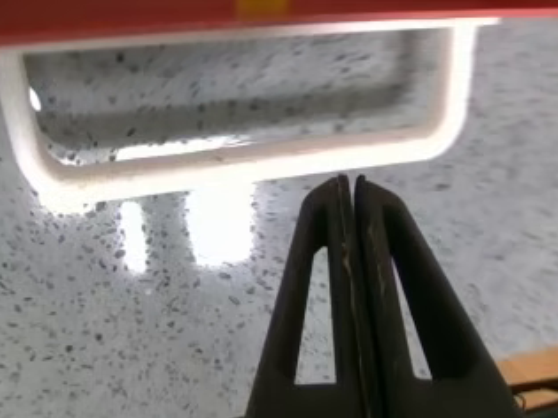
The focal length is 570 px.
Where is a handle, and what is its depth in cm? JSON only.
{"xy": [71, 185], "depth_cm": 17.8}
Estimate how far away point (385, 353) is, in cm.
8.5
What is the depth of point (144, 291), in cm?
23.2
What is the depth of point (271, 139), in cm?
22.4
